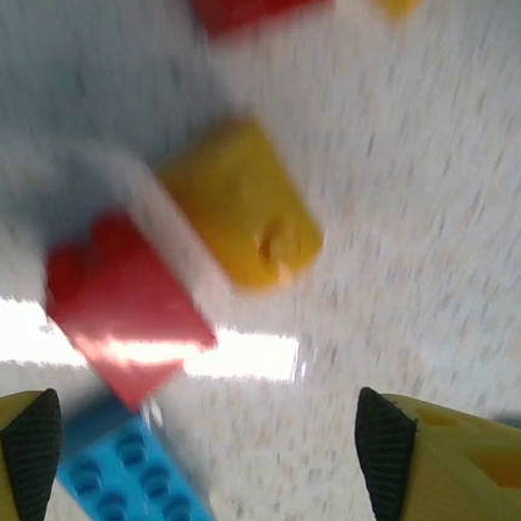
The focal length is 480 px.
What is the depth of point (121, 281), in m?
0.120
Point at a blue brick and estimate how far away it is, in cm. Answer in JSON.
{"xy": [136, 486], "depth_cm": 15.2}
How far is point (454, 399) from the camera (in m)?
0.212
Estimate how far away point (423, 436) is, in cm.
7.0
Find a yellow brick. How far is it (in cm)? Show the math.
Position in the image: (241, 218)
Edges: (203, 240), (290, 178)
Span in pixels = √((290 − 203)² + (240 − 178)²) = 107 px
Actual span ≈ 3.0 cm
Distance = focal length × actual span ÷ span in pixels = 480 × 3.0 ÷ 107 = 13.5 cm
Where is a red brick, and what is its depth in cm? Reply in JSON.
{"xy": [122, 310], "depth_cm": 12.2}
